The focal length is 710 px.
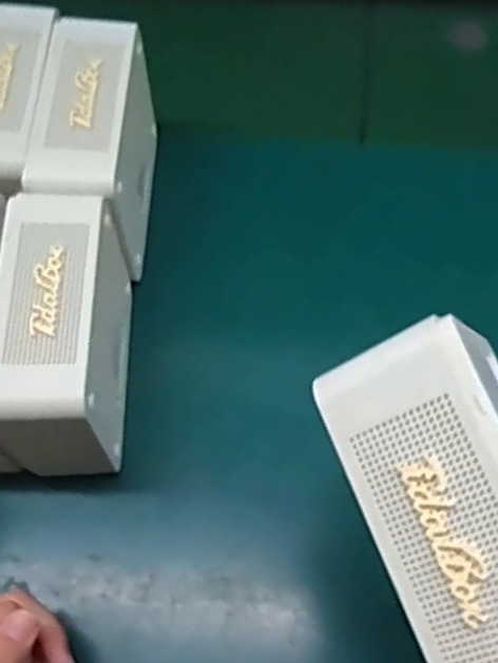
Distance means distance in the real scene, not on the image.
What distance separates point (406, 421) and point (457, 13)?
53.5 cm

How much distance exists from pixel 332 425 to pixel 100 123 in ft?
0.91

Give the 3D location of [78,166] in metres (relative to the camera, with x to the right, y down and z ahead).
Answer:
(-0.098, -0.093, 0.431)

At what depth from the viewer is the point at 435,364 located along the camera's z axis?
9.18 inches

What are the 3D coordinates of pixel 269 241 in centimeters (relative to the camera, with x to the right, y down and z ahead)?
(1.6, -6.2, 53.3)

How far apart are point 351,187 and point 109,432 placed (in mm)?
264

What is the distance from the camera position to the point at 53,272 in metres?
0.39

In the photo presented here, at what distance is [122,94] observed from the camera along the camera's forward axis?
1.503ft

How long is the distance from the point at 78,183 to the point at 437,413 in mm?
276

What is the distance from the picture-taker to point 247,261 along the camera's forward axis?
52.7 centimetres

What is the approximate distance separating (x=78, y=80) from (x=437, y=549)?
1.185ft

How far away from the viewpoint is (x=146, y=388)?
47.4 centimetres

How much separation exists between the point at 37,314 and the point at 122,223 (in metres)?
0.11

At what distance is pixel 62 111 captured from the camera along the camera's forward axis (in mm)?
448

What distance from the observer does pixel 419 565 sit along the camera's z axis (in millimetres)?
228

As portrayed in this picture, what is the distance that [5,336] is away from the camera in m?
0.37

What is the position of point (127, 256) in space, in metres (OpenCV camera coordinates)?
(-0.078, -0.045, 0.474)

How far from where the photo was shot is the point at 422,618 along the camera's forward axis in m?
0.23
